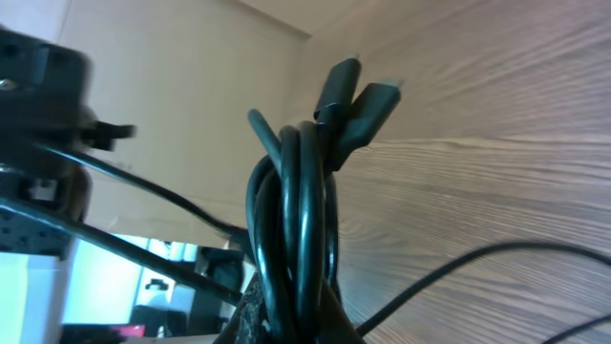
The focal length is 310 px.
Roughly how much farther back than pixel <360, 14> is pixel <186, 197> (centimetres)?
20.4
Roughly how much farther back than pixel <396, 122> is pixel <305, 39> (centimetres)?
49.8
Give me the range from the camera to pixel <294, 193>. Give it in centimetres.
7.4
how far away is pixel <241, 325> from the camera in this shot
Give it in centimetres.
6.4
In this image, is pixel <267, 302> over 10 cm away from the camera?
no
